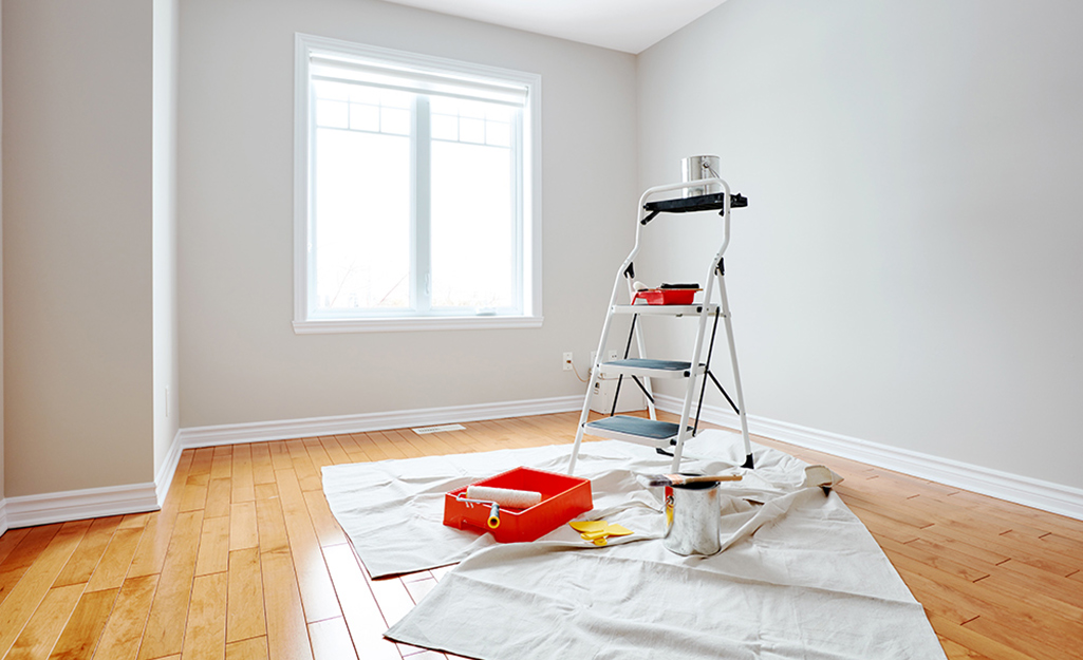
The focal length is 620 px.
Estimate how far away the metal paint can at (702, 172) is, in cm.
254.7
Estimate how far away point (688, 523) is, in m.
1.688
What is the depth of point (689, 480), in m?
1.684
